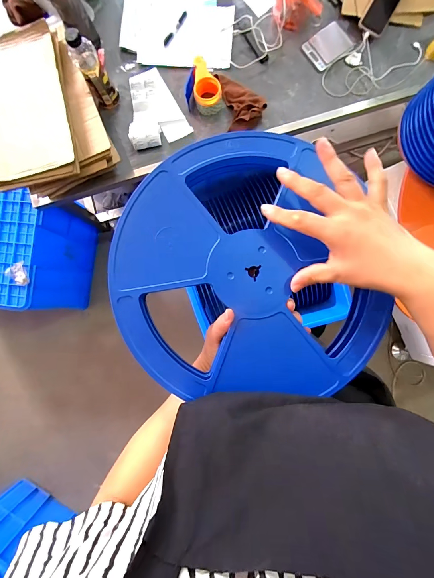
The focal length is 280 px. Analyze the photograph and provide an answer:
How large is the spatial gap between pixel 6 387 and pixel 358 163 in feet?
6.51

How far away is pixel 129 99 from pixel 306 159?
0.86 m

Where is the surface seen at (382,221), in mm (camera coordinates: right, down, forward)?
(159, -66, 273)

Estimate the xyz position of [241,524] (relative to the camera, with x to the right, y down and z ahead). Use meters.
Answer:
(0.016, 0.160, 0.192)

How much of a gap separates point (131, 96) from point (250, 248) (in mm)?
853

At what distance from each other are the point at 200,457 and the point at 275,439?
0.06m

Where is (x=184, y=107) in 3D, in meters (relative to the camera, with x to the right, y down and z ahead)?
(-0.105, -0.580, 0.903)

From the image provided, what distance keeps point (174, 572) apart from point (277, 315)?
0.746 feet

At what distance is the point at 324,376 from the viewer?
0.32 m

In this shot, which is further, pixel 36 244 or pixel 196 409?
pixel 36 244

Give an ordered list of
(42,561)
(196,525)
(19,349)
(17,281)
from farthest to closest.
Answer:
(19,349) > (17,281) > (42,561) > (196,525)

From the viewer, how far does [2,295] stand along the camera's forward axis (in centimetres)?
98.5

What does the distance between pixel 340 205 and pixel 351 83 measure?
0.86 metres

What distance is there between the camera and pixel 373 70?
880 millimetres

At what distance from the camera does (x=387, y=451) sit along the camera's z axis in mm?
215

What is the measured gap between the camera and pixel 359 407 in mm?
258

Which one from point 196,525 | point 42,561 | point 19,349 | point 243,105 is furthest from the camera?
point 19,349

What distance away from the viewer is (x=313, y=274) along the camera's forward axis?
0.30 metres

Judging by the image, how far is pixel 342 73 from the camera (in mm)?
877

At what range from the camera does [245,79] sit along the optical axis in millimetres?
898

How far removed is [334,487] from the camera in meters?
0.20

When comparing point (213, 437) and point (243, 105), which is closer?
point (213, 437)

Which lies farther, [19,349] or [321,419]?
[19,349]
